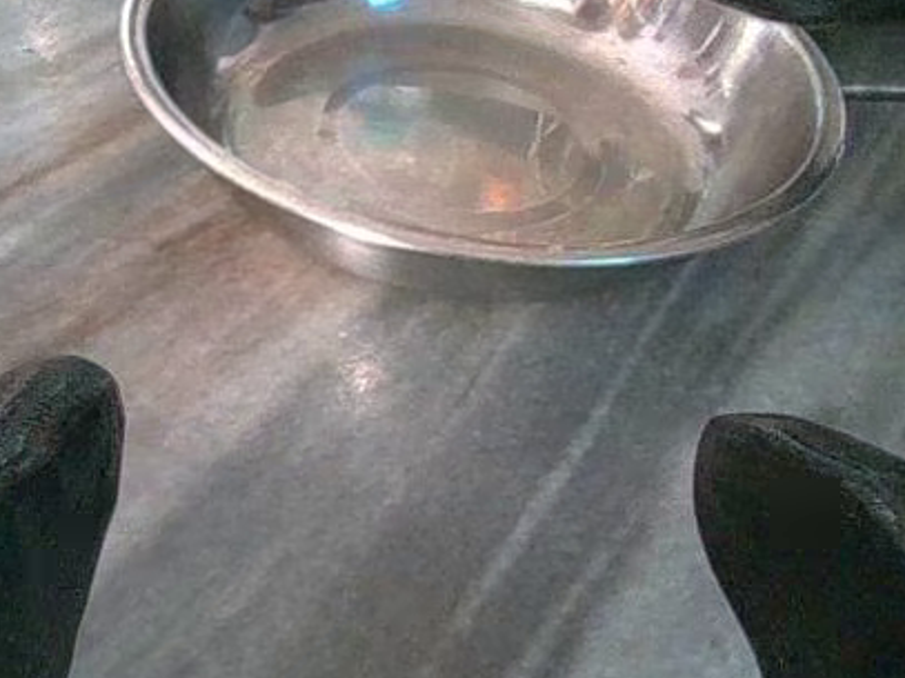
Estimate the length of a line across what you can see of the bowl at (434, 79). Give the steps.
True span ≈ 15.4 cm
Edge pixels: (127, 76), (838, 85)
Apparent span = √((838 − 127)² + (85 − 76)²) = 711 px
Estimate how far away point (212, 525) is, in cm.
13.6
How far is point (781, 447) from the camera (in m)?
0.088
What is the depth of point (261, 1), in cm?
23.2
